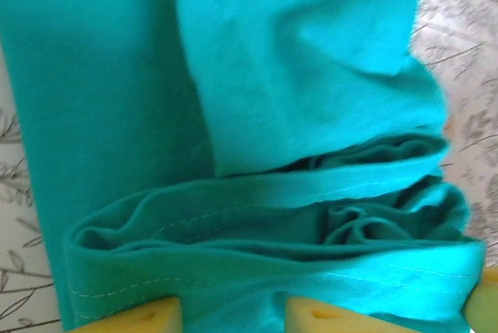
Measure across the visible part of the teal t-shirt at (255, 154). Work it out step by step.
True size ≈ 10.9 cm
Edges: (37, 204), (444, 112)
Apparent size = √((444 − 37)² + (204 − 112)²) = 417 px
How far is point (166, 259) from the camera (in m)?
0.08
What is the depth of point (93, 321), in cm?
7.9
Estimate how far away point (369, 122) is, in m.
0.09
